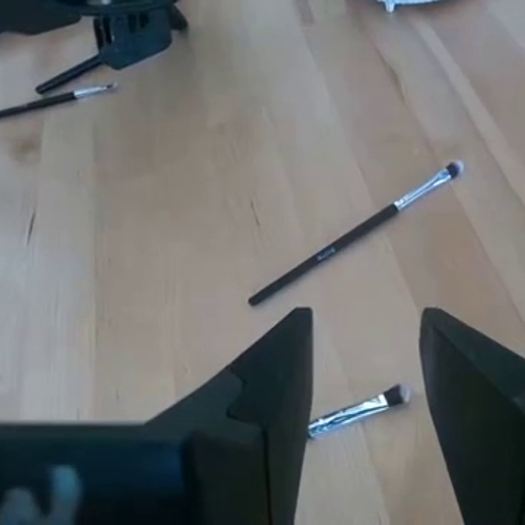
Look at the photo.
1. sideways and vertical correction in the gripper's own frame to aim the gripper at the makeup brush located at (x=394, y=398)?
right 2.5 cm, down 8.7 cm
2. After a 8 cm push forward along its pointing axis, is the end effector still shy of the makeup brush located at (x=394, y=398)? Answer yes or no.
yes
